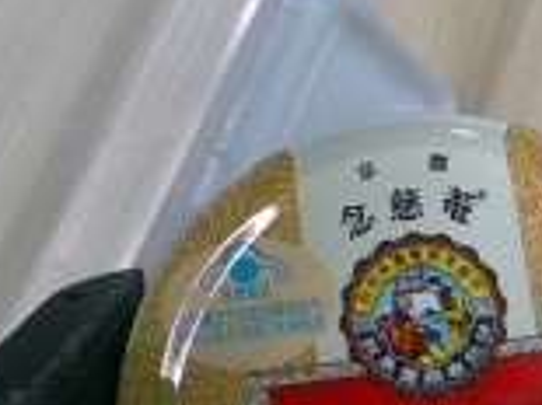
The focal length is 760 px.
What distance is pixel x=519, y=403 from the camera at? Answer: Roughly 7 cm.
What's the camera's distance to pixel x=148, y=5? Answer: Roughly 27 cm.
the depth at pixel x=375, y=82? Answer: Roughly 18 cm.
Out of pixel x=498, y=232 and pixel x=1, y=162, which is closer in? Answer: Pixel x=498, y=232.
